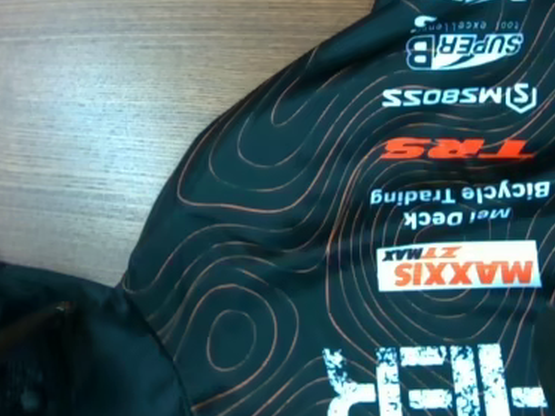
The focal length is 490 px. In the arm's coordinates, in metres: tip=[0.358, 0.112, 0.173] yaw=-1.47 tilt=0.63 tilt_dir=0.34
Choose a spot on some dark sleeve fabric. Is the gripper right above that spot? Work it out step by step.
Dark sleeve fabric: pixel (411, 199)
Going straight down, the gripper lands at: (367, 269)
Gap right in the image ≈ 0.025 m
Gap up in the image ≈ 0.040 m
Image right, in the arm's axes = (cos(yaw), sin(yaw)) = (cos(-1.47), sin(-1.47)) = (0.101, -0.995)
Image up, in the arm's axes = (-sin(yaw), cos(yaw)) = (0.995, 0.101)
Move = gap right × image right + gap up × image up = 0.025 × (0.101, -0.995) + 0.040 × (0.995, 0.101) = (0.042, -0.021) m
Target = tip + move = (0.358, 0.112) + (0.042, -0.021) = (0.400, 0.091) m
Length of the move = √(0.042² + (-0.021)²) = 0.047 m
Lined up (within 0.02 m)? 0.047 ≥ 0.02, so no
